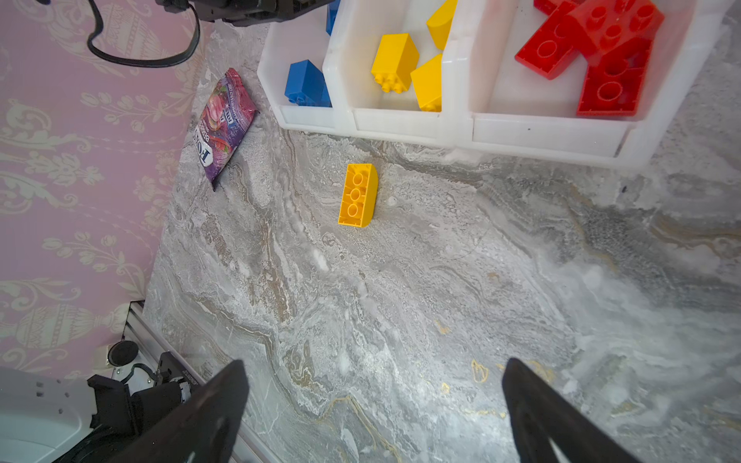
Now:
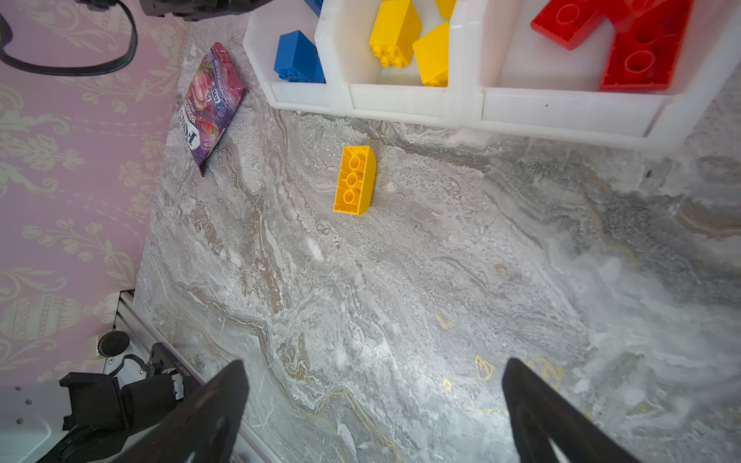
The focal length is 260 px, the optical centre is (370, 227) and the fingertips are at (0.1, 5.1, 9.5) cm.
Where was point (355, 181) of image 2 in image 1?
[359, 196]
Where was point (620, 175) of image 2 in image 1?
[599, 191]
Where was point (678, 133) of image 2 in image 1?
[643, 154]
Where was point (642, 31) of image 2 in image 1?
[610, 65]
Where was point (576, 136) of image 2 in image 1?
[556, 156]
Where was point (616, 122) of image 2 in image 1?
[589, 144]
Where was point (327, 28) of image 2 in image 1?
[333, 60]
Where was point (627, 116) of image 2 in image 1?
[598, 139]
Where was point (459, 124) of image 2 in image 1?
[453, 145]
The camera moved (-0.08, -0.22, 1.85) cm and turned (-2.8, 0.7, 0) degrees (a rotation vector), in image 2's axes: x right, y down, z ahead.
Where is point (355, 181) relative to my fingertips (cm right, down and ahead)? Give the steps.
Match in image 1: (359, 196)
Lens distortion: small
Corrected for the turn = (359, 196) rotated by (2.8, -0.7, 0) degrees = (356, 183)
Disparity in y = 183 - 181 = 2 px, too small to triangulate
Depth by eye ≈ 26.7 cm
Right of the camera ≈ -1.5 cm
Down from the camera ≈ -4.3 cm
From the fingertips = (right, down, depth) - fingertips = (-1.5, -4.3, 26.7) - (0.1, 5.1, 9.5) = (-1.6, -9.4, 17.2) cm
Between the fingers? no
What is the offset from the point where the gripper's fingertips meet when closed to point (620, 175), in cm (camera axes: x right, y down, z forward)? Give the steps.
Match in image 1: (599, 191)
Lens distortion: small
Corrected for the turn = (599, 191) rotated by (2.8, -0.7, 0) degrees = (595, 178)
Disparity in x = 595 - 620 = -25 px
Pixels from centre = 595 - 370 = 225 px
Depth = (focal length · move right - pixels from centre · move ahead) / disparity = (260 · (-0.08) - 225 · 1.85) / (-25) = (-20.8 - 416.25) / (-25) = -437.05 / (-25) = 17.5 cm
Right of the camera ≈ 16.9 cm
Down from the camera ≈ -3.2 cm
From the fingertips = (right, down, depth) - fingertips = (16.9, -3.2, 17.5) - (0.1, 5.1, 9.5) = (16.8, -8.3, 8.0) cm
Between the fingers? no
